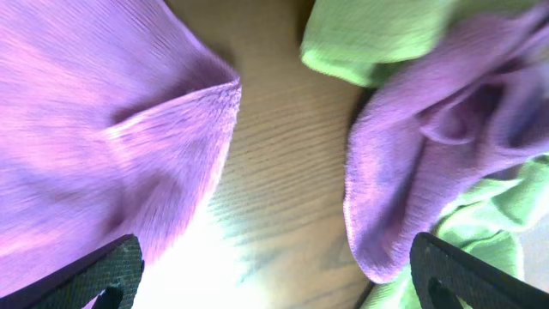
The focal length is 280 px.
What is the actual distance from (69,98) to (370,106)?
0.180m

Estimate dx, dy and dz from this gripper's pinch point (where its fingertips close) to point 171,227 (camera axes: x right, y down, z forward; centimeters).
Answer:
(-5.7, 0.7, 6.2)

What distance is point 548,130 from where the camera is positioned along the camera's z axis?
155mm

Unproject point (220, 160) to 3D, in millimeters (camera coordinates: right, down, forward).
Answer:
(-30, 4, 162)

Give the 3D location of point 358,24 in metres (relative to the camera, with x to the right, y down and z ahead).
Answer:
(0.046, -0.069, 0.149)

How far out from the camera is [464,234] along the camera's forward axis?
0.247 m

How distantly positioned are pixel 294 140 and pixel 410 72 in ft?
0.280

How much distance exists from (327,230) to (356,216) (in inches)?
1.05

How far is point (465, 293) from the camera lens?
0.070 meters

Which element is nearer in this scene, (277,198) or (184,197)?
(184,197)

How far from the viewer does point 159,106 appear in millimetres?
154

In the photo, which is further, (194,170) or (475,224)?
(475,224)

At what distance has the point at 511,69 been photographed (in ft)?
0.559

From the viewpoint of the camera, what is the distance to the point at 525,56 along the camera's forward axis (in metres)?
0.172

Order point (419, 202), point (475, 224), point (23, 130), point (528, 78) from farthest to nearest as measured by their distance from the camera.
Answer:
1. point (475, 224)
2. point (419, 202)
3. point (528, 78)
4. point (23, 130)

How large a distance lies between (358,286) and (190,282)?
0.519 feet

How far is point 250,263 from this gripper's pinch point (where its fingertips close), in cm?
13.5

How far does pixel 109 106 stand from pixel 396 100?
17.4cm

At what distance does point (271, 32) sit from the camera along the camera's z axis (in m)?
0.176

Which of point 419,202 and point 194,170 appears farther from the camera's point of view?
point 419,202

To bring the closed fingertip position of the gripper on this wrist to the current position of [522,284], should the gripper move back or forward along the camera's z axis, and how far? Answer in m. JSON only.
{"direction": "back", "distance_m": 0.033}

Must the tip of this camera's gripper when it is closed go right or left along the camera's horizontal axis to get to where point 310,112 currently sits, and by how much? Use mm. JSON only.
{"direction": "right", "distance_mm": 27}

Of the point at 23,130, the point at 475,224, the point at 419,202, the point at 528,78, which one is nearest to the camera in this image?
the point at 23,130

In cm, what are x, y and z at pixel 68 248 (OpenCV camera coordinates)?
(-12.6, 5.9, 17.0)

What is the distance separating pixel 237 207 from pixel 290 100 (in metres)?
0.085

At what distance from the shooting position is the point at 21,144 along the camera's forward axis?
0.148 meters

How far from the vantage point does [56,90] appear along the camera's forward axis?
147mm
